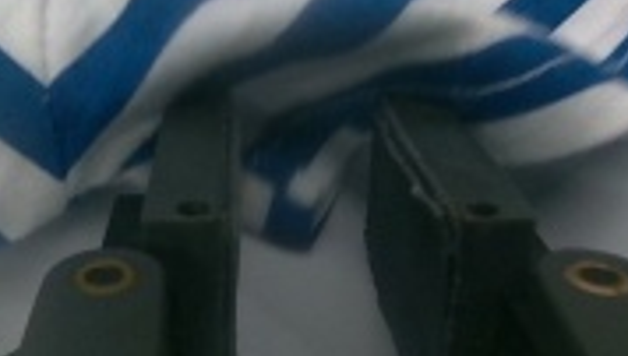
Q1. Who's farther from the camera here, point x=114, y=322 or point x=107, y=156?
A1. point x=107, y=156

Q2. depth from camera for point x=273, y=19
Measure in millimeters.
A2. 92 millimetres

Q3. Need depth of point x=26, y=220 from the camera. Measure in millimeters.
A3. 95 millimetres

Q4. point x=149, y=128 or point x=573, y=315 nearer to camera
A4. point x=573, y=315

Q5. how far away is point x=149, y=128 from point x=573, y=315
Measure in millimeters.
A5. 54 millimetres

Q6. What depth does the camera see point x=396, y=192 at (millimeters)?
A6. 84 millimetres

Q7. If I drew a straight line from point x=107, y=156 to point x=114, y=322, how long would it be (millimeters)?
A7. 37 millimetres

